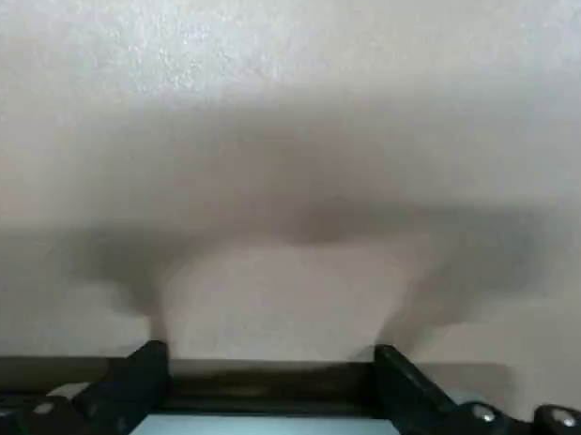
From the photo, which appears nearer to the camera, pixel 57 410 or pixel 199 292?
pixel 57 410

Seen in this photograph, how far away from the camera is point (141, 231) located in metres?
0.13

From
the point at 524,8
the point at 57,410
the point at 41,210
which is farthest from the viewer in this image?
the point at 41,210

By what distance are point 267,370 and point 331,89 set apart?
0.10 metres

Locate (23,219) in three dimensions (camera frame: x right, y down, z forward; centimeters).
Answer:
(-9.4, 0.1, 12.9)

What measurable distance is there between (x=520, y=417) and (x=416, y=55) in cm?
10.2

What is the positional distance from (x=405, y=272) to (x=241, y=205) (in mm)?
61

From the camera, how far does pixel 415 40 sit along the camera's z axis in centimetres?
11.0

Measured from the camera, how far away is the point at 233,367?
5.38 inches

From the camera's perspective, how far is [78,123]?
121 millimetres

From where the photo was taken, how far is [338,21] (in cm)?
11.0

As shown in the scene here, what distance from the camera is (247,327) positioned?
13.3 cm

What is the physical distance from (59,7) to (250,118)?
6.7cm

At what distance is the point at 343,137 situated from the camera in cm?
11.7

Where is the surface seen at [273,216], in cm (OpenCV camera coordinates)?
(-0.6, 0.0, 12.3)

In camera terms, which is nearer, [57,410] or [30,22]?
[57,410]

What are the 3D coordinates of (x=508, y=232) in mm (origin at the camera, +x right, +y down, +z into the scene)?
(73, 5, 121)

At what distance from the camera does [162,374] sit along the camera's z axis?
0.436 feet

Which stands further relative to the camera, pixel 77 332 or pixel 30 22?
pixel 77 332

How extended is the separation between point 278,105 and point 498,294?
0.327 ft

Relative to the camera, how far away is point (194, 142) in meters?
0.12

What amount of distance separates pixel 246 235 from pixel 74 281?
0.07 m

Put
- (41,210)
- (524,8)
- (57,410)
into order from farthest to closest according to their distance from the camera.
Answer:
(41,210)
(524,8)
(57,410)
